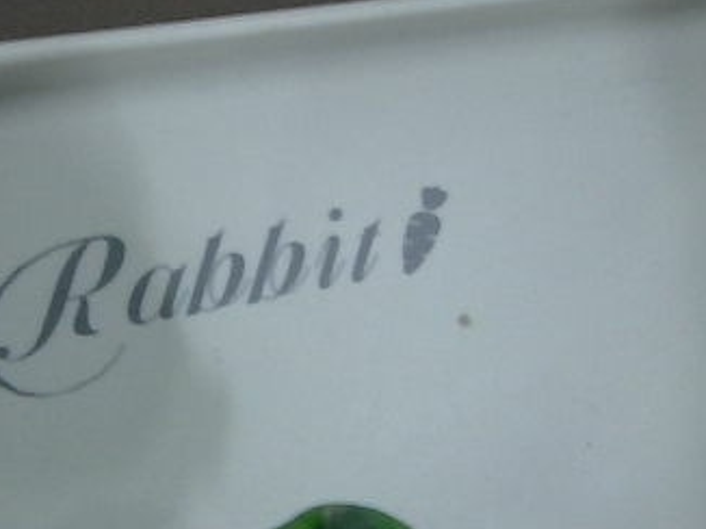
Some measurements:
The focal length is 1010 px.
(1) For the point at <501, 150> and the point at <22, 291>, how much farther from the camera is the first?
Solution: 27 millimeters
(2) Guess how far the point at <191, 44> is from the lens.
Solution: 162 millimeters
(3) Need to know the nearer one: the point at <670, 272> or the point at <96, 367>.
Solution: the point at <96, 367>
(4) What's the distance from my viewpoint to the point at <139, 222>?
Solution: 172 millimeters
